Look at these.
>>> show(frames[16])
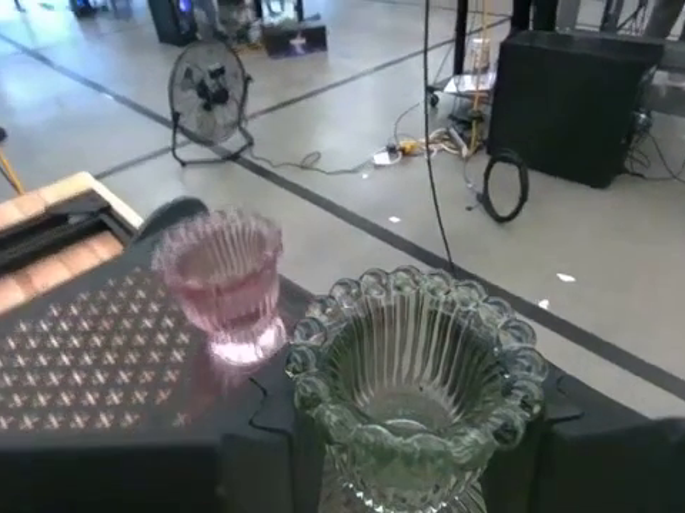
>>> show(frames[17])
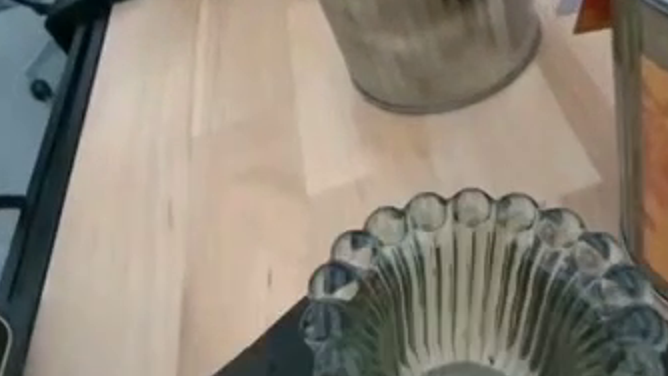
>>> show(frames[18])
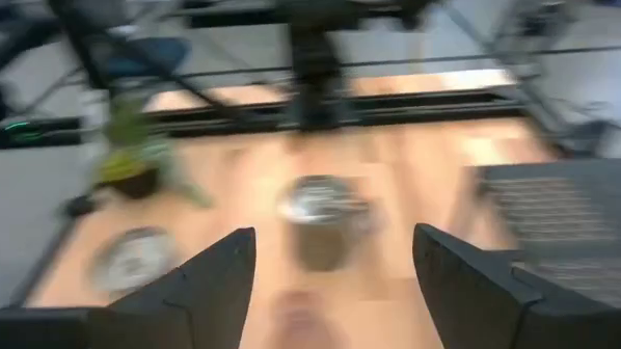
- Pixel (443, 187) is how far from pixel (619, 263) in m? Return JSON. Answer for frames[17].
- {"estimate_m": 0.12}
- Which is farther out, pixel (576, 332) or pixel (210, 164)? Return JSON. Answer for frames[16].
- {"estimate": "pixel (210, 164)"}
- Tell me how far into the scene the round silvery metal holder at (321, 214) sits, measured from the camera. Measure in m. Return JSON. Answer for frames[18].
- {"estimate_m": 0.35}
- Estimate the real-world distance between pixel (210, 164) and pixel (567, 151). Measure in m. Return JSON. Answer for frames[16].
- {"estimate_m": 1.83}
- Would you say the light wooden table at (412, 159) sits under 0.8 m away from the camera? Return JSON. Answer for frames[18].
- {"estimate": true}
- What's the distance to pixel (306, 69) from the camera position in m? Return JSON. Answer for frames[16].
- {"estimate_m": 3.74}
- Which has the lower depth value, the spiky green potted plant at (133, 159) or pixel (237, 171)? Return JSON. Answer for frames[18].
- {"estimate": "spiky green potted plant at (133, 159)"}
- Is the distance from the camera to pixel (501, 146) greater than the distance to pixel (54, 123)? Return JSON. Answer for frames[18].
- {"estimate": false}
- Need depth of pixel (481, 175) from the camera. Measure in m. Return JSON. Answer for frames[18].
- {"estimate_m": 0.31}
